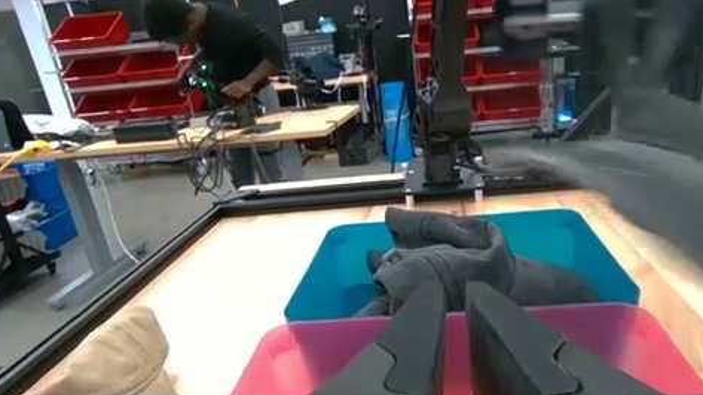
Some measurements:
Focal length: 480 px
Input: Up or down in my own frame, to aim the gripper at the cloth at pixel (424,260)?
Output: down
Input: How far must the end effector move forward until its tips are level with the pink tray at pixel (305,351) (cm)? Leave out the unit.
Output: 19.9
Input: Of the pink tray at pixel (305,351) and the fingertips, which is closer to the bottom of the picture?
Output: the pink tray at pixel (305,351)
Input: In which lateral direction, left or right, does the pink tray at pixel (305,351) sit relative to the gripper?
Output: left
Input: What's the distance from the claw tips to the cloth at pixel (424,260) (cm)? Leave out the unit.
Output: 27.3
